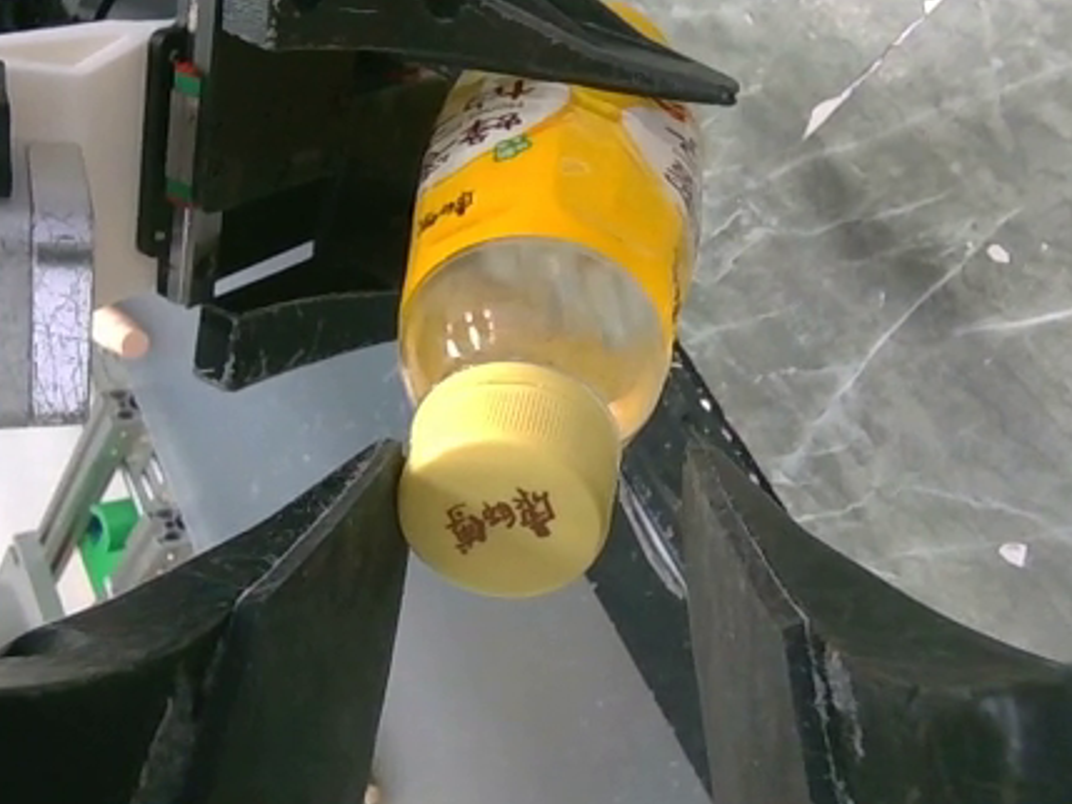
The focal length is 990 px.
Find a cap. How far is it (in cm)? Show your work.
Location: (508, 480)
Edge pixels: (490, 595), (528, 366)
Size in pixels = √((528 − 490)² + (595 − 366)²) = 232 px
Physical size ≈ 3.2 cm
Distance from the camera = focal length × physical size / size in pixels = 990 × 3.2 / 232 = 13.7 cm
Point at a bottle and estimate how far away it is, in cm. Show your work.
Location: (558, 193)
Edge pixels: (401, 320), (667, 361)
Size in pixels = √((667 − 401)² + (361 − 320)²) = 269 px
Physical size ≈ 4.7 cm
Distance from the camera = focal length × physical size / size in pixels = 990 × 4.7 / 269 = 17.3 cm
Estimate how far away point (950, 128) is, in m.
0.349
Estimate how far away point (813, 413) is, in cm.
39.7
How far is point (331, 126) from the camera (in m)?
0.230
